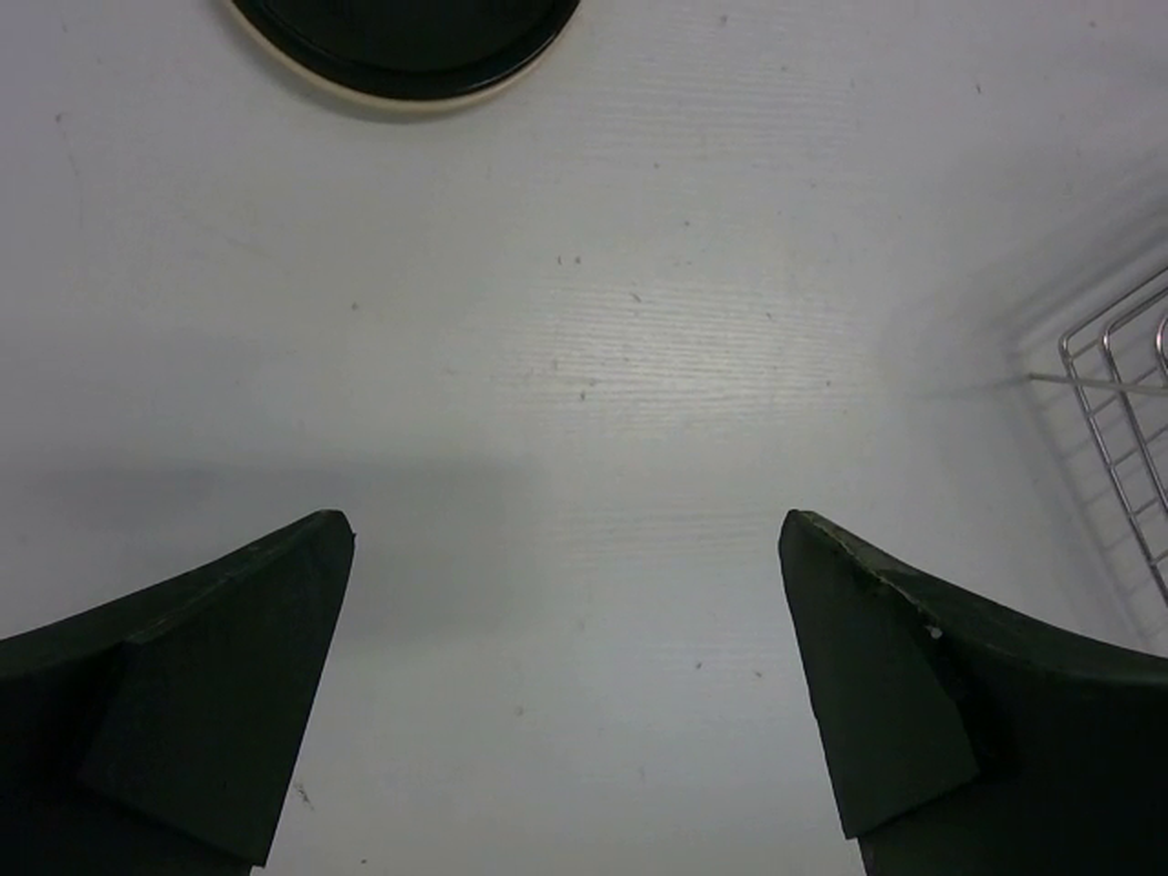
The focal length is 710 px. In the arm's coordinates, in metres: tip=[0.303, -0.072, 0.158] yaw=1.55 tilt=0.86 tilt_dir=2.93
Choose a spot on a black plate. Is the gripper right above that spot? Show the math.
Black plate: at (391, 50)
Going straight down, the gripper lands at: (499, 471)
Error right in the image ~ -0.040 m
Error up in the image ~ 0.161 m
Image right, in the arm's axes = (cos(yaw), sin(yaw)) = (cos(1.55), sin(1.55)) = (0.021, 1.000)
Image up, in the arm's axes = (-sin(yaw), cos(yaw)) = (-1.000, 0.021)
Move = error right * image right + error up * image up = -0.040 * (0.021, 1.000) + 0.161 * (-1.000, 0.021) = (-0.162, -0.037) m
Goal = tip + move = (0.303, -0.072) + (-0.162, -0.037) = (0.141, -0.109) m
Distance to move = sqrt((-0.162)**2 + (-0.037)**2) = 0.166 m
Lined up (within 0.02 m)? 0.166 >= 0.02, so no
